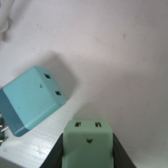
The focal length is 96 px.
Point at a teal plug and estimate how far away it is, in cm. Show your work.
Position in the image: (31, 99)
Edges: (14, 78), (43, 120)
Span in the image = √((43 - 14)² + (120 - 78)²) = 51 px
True span ≈ 3.9 cm
Distance from the camera = focal length × true span / span in the image = 96 × 3.9 / 51 = 7.3 cm
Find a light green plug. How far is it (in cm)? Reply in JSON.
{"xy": [87, 141], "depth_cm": 7.1}
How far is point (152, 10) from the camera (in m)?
0.10
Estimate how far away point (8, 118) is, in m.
0.08
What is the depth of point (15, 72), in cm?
9.9
